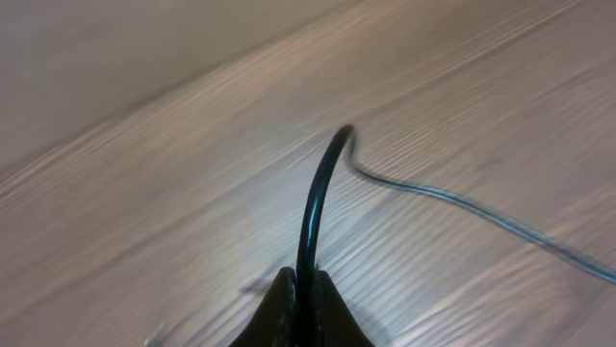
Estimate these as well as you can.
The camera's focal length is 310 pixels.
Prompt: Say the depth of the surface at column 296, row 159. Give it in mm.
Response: The camera is 369 mm from the surface at column 296, row 159.

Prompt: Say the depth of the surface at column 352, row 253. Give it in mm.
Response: The camera is 329 mm from the surface at column 352, row 253.

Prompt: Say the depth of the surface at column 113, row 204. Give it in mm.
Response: The camera is 351 mm from the surface at column 113, row 204.

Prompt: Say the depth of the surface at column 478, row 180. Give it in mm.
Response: The camera is 357 mm from the surface at column 478, row 180.

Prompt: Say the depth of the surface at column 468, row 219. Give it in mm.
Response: The camera is 341 mm from the surface at column 468, row 219.

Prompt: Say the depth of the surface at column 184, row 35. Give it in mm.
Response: The camera is 347 mm from the surface at column 184, row 35.

